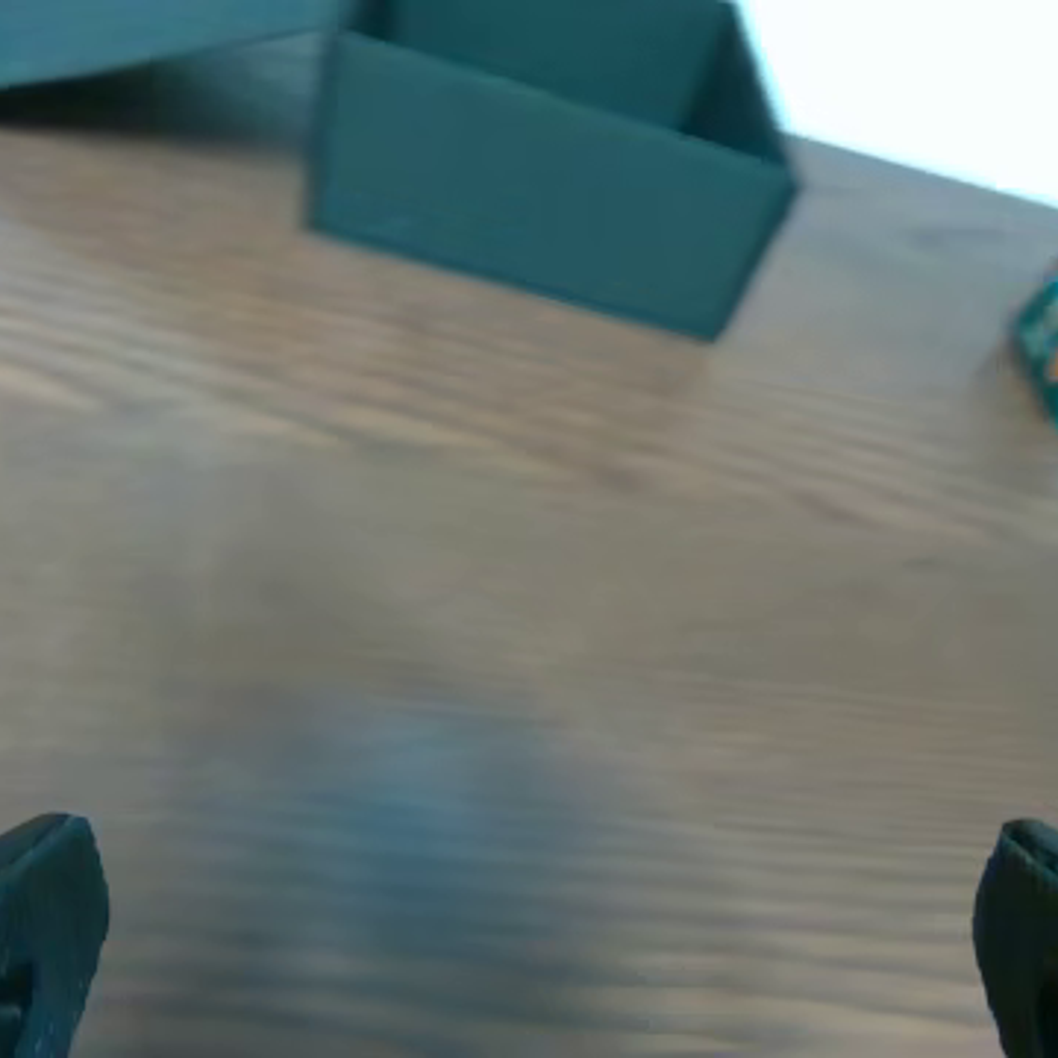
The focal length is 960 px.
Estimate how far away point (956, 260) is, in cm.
55.8
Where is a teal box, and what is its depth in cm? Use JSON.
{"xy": [548, 151], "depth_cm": 35.6}
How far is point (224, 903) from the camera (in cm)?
21.1
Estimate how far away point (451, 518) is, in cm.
30.7
